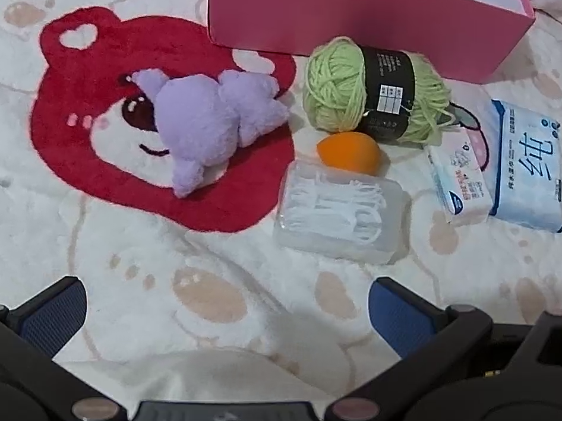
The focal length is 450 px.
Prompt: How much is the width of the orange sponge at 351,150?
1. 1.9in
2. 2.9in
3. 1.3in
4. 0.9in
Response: 3. 1.3in

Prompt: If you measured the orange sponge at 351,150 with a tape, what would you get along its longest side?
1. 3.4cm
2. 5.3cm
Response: 2. 5.3cm

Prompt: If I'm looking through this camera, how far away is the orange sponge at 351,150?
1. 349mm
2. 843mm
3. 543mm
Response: 1. 349mm

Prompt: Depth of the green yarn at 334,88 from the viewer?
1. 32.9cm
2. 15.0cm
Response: 1. 32.9cm

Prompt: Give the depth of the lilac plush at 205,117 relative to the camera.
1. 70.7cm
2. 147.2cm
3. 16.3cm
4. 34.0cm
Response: 4. 34.0cm

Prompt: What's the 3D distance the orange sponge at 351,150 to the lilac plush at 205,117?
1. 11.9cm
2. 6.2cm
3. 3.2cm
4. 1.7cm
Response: 1. 11.9cm

